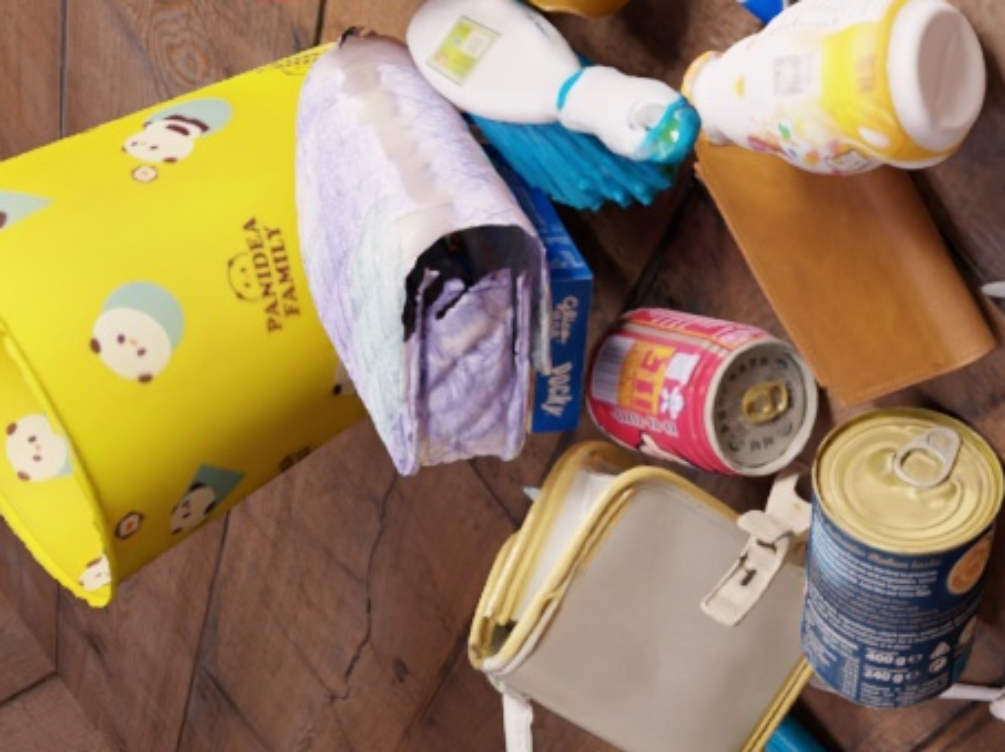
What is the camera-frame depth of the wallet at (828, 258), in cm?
80.2
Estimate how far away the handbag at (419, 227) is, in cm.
90.7
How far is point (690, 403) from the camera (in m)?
0.870
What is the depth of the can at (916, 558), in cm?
83.8
